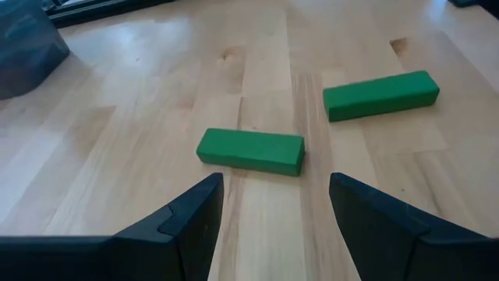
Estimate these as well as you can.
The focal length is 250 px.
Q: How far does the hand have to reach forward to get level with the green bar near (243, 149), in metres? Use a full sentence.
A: Depth-wise, along the approach, the green bar near (243, 149) lies in front of the fingers by 0.07 m.
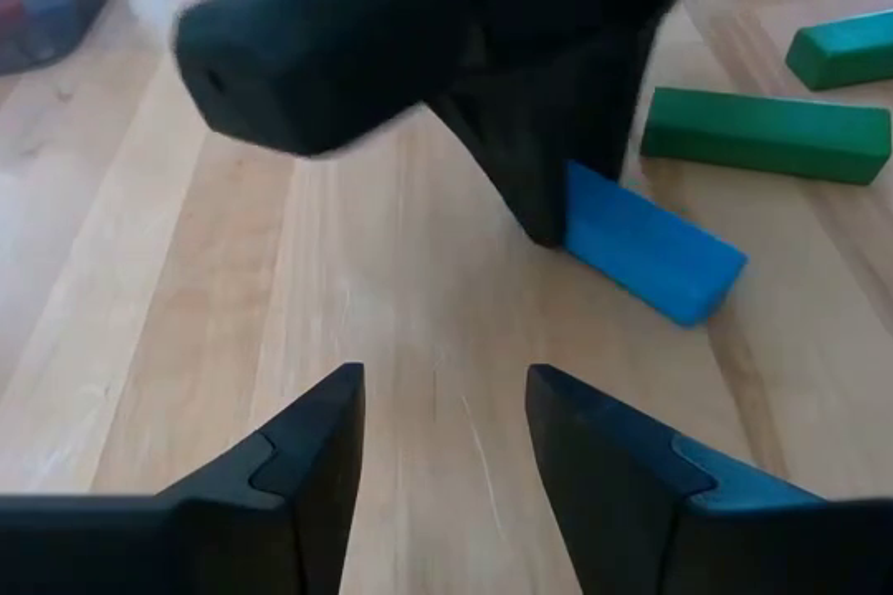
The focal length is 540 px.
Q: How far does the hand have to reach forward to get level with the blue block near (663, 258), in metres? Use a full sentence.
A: Depth-wise, along the approach, the blue block near (663, 258) lies in front of the fingers by 0.06 m.
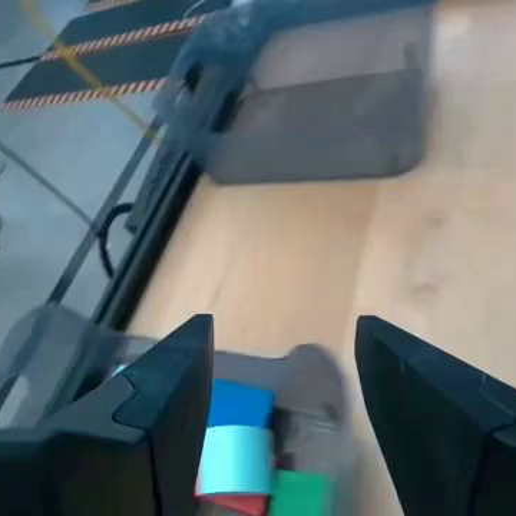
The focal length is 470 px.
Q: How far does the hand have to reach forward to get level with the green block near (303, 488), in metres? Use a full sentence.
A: Depth-wise, along the approach, the green block near (303, 488) lies in front of the fingers by 0.07 m.
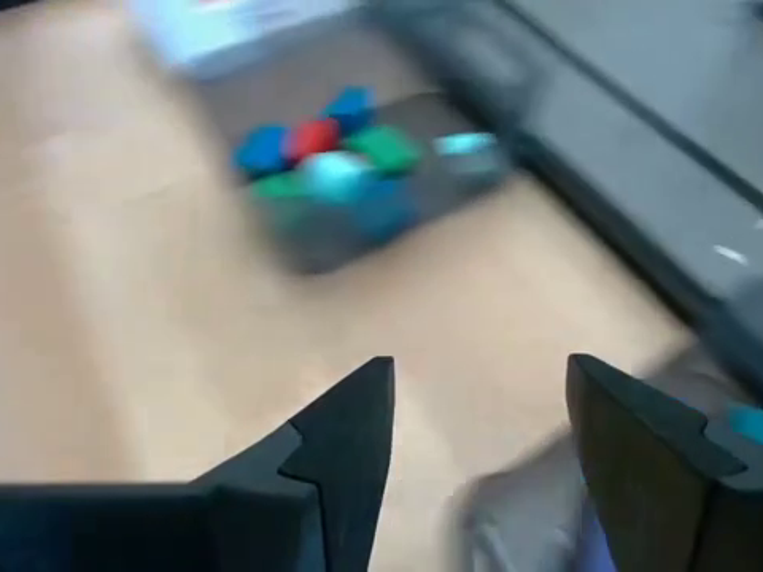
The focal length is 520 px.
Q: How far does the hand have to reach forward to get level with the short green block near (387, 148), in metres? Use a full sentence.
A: Depth-wise, along the approach, the short green block near (387, 148) lies in front of the fingers by 0.26 m.
